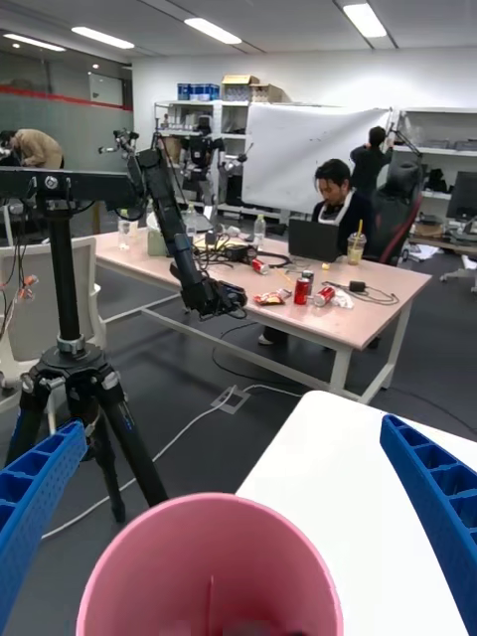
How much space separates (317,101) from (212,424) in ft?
20.390

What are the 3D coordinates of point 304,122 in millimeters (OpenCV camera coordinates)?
(1019, -2938, 5760)

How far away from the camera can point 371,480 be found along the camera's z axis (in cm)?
63.3

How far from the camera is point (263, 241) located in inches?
99.37

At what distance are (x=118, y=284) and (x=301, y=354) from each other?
78.85 inches

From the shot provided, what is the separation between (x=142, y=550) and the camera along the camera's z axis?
296 mm

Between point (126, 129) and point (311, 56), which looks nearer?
point (311, 56)

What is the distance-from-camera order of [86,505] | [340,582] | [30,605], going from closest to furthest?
[340,582] < [30,605] < [86,505]

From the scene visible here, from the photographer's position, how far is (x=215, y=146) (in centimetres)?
446.1

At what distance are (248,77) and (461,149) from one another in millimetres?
3497

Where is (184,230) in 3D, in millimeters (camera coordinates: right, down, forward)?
(-84, -147, 636)

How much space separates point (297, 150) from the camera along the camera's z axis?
19.425ft

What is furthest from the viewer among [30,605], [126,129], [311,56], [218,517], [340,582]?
[126,129]

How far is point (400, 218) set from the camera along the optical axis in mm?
2631

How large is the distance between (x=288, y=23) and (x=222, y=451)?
5.741 meters

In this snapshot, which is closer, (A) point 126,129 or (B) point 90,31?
(B) point 90,31

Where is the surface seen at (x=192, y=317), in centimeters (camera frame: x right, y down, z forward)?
(-35.7, -2.3, 318.7)

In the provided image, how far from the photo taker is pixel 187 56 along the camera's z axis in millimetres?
7031

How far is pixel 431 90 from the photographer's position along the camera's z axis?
5.674 meters

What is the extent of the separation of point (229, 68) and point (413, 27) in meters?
3.144

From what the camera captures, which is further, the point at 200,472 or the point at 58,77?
the point at 58,77

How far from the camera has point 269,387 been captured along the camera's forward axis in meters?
2.313

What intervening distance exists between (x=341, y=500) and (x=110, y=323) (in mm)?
2565
